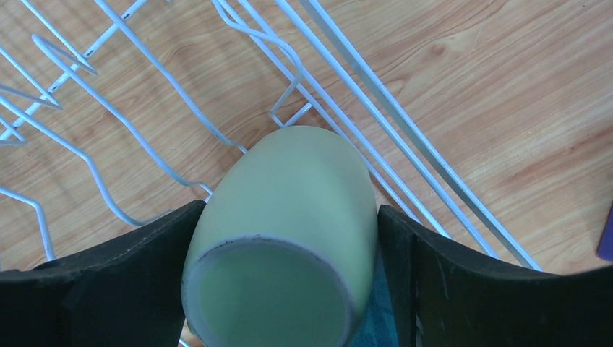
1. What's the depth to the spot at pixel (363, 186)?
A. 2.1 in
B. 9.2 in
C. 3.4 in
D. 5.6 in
D
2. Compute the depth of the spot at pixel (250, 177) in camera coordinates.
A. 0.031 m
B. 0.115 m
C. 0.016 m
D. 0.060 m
B
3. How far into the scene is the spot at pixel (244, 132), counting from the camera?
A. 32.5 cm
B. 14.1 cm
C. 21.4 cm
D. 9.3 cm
C
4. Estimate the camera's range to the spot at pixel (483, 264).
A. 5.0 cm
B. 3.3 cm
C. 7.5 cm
C
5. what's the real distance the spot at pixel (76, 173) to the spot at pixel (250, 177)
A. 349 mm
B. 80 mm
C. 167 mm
C
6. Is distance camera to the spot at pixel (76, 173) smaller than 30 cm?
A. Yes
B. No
A
